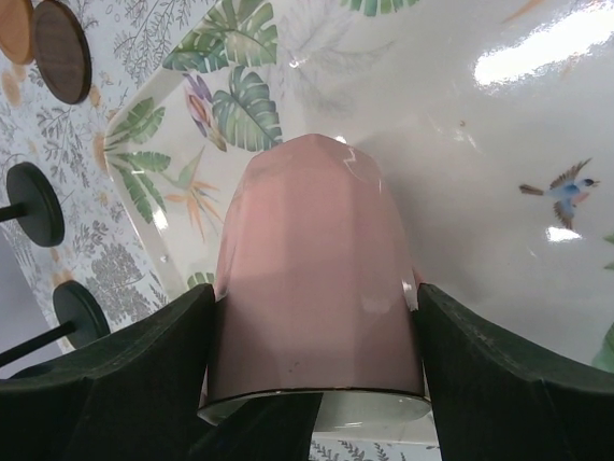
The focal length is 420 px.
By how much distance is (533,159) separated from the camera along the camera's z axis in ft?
0.636

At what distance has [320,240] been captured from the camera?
0.135 m

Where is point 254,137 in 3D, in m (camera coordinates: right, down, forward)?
(-0.036, -0.063, 0.292)

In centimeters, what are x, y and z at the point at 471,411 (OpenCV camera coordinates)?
(3.9, 4.2, 9.6)

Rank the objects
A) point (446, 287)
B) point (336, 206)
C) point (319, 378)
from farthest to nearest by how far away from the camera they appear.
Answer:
point (446, 287)
point (336, 206)
point (319, 378)

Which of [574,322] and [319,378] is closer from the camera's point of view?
[319,378]

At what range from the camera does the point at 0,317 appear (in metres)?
0.675

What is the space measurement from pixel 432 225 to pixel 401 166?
1.46 inches

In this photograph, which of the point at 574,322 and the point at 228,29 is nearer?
the point at 574,322

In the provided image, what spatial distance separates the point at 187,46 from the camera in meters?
0.287

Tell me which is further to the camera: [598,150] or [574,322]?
[574,322]

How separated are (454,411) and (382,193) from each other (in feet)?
0.268

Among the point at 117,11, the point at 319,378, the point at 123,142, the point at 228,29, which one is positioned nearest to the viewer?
the point at 319,378

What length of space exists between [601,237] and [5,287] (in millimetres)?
798

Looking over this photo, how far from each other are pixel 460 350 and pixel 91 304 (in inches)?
21.34

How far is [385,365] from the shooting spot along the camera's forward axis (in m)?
0.117

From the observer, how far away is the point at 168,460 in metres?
0.104

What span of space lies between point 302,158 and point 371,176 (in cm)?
2.7

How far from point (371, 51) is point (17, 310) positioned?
0.724 meters

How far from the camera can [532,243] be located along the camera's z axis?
0.673ft

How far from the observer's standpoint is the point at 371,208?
149mm

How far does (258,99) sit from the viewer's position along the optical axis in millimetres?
280

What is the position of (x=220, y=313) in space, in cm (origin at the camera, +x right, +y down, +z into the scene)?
(-2.8, 2.7, 13.7)
